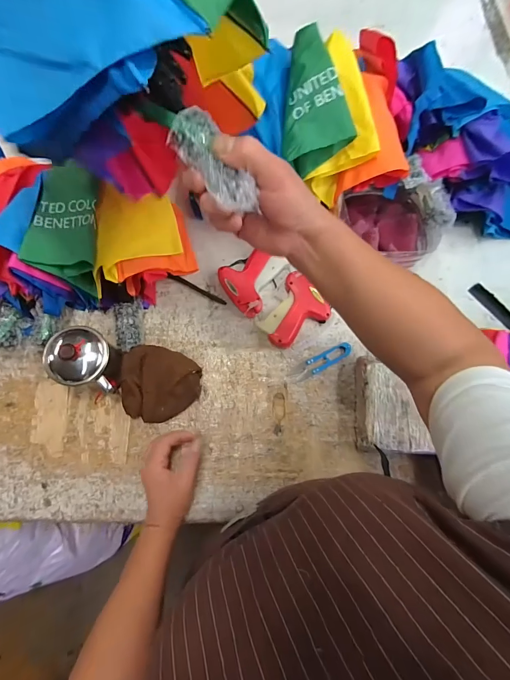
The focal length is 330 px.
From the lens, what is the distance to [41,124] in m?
0.246

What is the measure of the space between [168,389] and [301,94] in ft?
1.515

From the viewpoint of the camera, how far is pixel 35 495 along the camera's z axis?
1.551ft

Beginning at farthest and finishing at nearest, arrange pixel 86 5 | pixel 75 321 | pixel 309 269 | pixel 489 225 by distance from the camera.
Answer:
pixel 489 225, pixel 75 321, pixel 309 269, pixel 86 5

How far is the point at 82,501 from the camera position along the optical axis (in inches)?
18.59

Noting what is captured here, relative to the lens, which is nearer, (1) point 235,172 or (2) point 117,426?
(1) point 235,172

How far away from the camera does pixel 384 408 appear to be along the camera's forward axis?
494 millimetres

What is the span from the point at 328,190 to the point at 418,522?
1.596ft

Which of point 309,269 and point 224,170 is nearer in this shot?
point 224,170

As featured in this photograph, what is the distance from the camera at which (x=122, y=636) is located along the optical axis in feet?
1.084

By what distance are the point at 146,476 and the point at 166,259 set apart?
1.045 feet

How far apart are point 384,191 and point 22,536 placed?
89.9 cm

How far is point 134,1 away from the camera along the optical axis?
20.7 centimetres

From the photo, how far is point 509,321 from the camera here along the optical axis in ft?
1.944

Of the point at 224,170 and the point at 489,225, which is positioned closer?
the point at 224,170

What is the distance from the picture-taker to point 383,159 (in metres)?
0.501

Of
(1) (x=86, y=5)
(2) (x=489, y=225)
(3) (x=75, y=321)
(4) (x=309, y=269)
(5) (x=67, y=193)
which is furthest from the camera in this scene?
(2) (x=489, y=225)

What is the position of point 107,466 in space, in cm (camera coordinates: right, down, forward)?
(-22.0, 18.8, 48.7)

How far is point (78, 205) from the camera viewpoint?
0.454m

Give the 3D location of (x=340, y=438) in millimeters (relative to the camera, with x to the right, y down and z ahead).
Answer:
(136, 157, 521)

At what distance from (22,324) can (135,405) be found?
8.98 inches

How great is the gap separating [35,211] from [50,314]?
0.144 meters

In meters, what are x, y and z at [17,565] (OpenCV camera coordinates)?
(-0.470, 0.446, 0.648)
